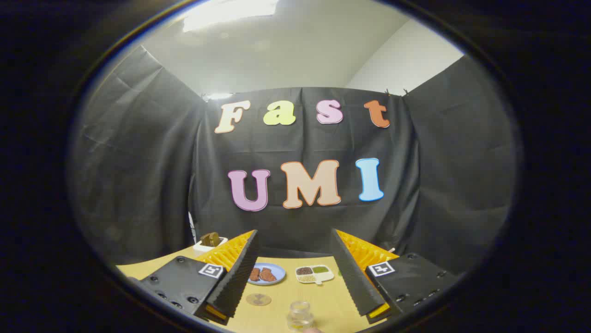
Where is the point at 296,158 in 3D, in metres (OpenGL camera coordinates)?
(-0.010, 0.098, -0.912)

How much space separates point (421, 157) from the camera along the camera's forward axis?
2.604ft

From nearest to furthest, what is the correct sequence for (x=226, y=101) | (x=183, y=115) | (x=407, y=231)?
(x=407, y=231) → (x=183, y=115) → (x=226, y=101)

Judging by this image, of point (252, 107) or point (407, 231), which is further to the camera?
point (252, 107)

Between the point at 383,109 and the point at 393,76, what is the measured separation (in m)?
0.718

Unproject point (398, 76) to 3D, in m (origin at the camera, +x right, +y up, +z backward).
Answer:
(1.009, 1.110, -0.937)

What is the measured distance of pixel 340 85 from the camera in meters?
2.141

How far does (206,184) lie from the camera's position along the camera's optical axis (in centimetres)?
97.0

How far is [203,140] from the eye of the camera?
3.371 ft

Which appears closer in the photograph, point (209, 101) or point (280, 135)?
point (280, 135)

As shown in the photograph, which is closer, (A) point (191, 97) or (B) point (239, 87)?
(A) point (191, 97)

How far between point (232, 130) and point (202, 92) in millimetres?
851

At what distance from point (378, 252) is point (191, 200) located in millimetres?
1238

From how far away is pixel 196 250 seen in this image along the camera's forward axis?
1.415ft

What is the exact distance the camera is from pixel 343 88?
0.977 m

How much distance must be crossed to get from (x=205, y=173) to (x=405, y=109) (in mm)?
1659

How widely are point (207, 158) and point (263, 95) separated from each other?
2.374 ft

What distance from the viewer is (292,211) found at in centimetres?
87.4

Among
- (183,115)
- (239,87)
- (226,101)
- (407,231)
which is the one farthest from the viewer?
(239,87)

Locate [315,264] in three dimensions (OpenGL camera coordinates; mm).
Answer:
(86, -537, -634)

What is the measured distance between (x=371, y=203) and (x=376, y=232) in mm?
217

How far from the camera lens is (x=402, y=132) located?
0.855 metres

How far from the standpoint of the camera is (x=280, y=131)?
3.148ft
